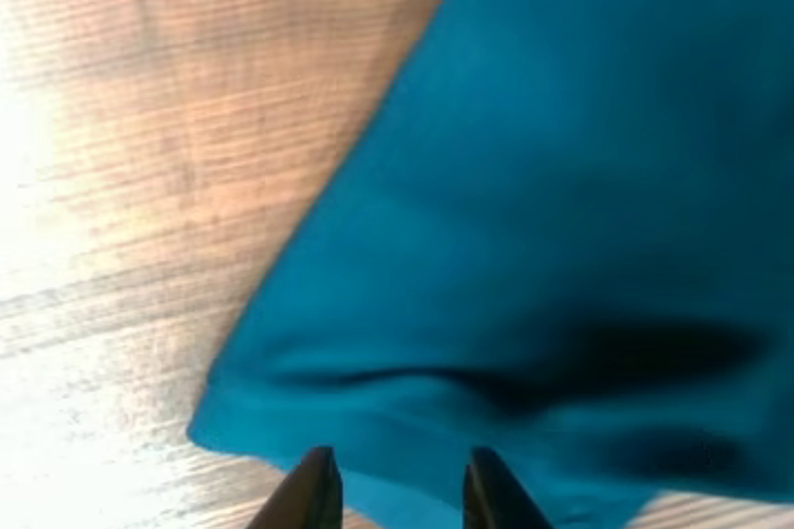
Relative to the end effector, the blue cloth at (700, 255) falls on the right.
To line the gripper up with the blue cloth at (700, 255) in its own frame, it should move 9.2 centimeters right and 3.4 centimeters down.
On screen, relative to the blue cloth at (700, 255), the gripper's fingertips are lower.
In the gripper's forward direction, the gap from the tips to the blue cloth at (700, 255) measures 12.6 centimeters.
